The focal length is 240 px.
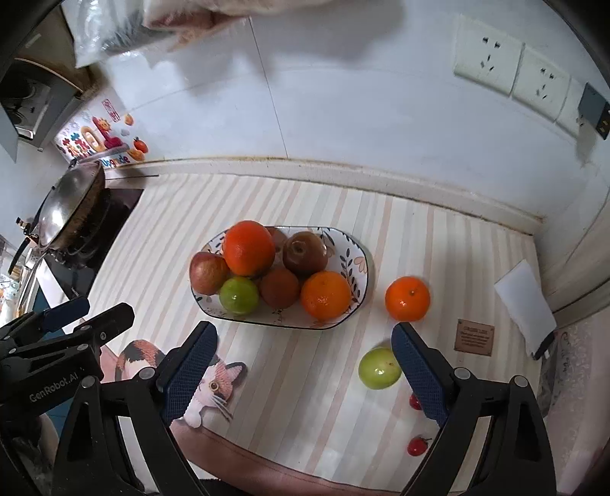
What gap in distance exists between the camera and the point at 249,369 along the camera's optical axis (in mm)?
305

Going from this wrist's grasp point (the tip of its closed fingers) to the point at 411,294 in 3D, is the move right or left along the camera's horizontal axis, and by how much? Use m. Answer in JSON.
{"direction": "right", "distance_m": 0.135}

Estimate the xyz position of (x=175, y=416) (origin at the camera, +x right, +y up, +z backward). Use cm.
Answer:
(-4.7, -5.8, -6.3)

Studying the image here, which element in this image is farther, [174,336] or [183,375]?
[174,336]

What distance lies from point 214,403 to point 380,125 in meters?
0.484

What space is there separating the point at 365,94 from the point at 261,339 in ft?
1.248

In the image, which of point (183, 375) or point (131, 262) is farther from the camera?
point (131, 262)

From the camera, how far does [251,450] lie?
0.245m

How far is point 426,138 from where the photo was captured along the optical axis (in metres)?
0.288

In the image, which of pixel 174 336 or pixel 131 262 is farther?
pixel 131 262

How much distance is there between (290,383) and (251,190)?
36.6 centimetres

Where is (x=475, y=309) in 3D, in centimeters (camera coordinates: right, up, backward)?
(26.7, -7.7, -28.9)

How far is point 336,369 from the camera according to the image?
29.0cm

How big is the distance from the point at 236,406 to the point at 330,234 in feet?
0.962

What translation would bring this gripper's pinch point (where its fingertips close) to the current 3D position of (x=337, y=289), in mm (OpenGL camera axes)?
(40, 0, -154)

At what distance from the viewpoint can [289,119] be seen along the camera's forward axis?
13.60 inches

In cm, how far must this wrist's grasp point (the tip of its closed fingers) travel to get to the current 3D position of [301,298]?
17.3

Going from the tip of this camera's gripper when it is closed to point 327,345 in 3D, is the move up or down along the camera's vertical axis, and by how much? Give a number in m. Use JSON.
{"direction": "down", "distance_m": 0.081}

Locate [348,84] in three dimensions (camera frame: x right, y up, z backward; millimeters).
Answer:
(62, 241, -258)

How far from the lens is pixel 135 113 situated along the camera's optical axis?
1.233 feet

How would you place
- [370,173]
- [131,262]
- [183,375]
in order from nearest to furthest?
[183,375] → [370,173] → [131,262]

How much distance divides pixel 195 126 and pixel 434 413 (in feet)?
1.799

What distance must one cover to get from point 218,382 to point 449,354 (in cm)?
33.7

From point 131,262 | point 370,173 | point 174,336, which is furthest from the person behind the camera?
point 131,262

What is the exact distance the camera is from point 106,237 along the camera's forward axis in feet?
1.601

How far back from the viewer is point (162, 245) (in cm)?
44.1

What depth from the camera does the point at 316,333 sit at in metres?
0.317
